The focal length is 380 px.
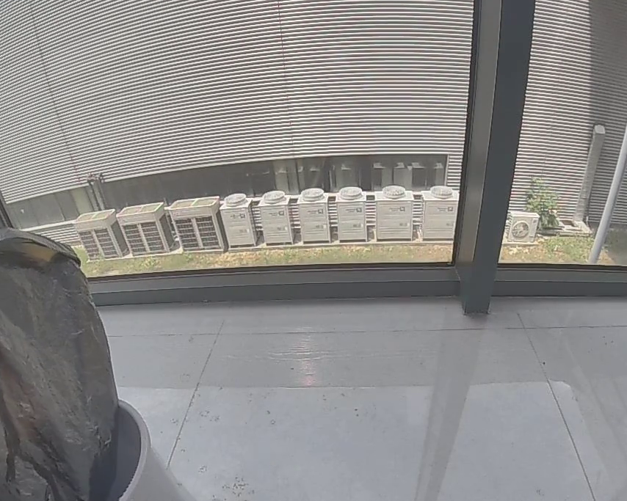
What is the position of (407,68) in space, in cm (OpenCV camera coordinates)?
(19.8, -41.3, 82.4)

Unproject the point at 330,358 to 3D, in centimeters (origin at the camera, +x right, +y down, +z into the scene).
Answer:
(3.4, 24.0, 83.8)

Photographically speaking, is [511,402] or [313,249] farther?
[313,249]

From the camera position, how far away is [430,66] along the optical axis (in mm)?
814

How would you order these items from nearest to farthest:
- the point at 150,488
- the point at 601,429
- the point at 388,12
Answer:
the point at 150,488
the point at 601,429
the point at 388,12

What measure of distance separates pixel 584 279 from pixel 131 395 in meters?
1.212

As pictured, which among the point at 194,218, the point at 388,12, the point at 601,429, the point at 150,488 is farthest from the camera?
the point at 194,218

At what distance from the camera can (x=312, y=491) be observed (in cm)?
56.4

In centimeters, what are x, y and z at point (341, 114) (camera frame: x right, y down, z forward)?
(5.8, -32.0, 89.4)

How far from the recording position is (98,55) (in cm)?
87.5

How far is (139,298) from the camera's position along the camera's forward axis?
3.675ft

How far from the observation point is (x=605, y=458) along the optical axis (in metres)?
0.505

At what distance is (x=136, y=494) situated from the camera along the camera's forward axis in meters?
0.377

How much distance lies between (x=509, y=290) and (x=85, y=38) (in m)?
1.272

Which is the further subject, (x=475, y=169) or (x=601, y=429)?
(x=475, y=169)

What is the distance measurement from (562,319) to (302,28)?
3.046 ft

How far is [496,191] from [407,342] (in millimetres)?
391

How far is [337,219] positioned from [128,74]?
64.0cm

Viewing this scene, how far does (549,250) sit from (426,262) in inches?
14.20

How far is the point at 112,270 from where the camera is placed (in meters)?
1.181

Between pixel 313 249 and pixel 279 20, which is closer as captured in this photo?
pixel 279 20

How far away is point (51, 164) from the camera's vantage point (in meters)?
1.028

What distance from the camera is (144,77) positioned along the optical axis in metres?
0.897
